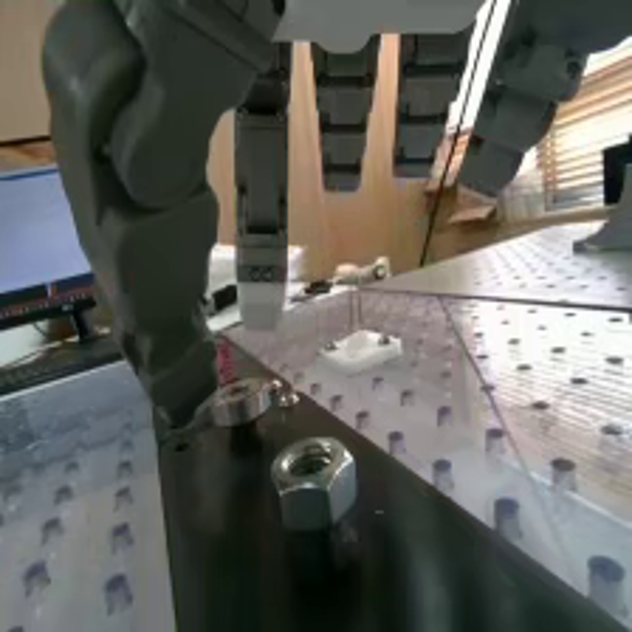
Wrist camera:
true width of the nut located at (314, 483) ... 2 centimetres
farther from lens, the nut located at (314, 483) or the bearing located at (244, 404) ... the bearing
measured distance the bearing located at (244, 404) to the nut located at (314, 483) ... 7 centimetres
